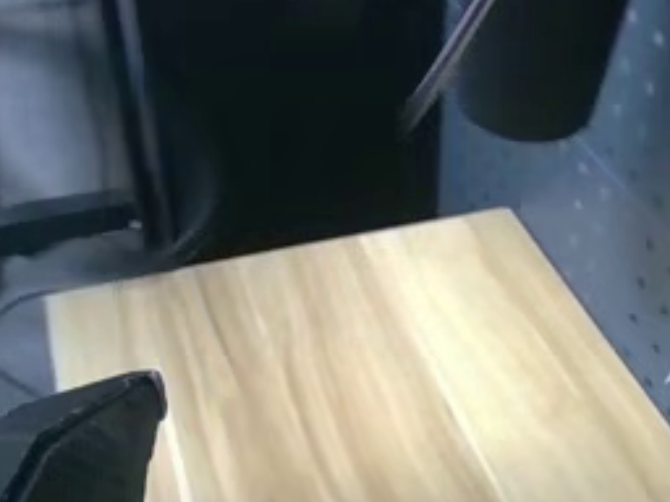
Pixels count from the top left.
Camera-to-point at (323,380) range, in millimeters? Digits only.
531

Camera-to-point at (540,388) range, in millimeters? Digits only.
519

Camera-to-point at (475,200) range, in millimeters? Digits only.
713

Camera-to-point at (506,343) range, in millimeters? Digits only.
549

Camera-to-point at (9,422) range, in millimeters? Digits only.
87

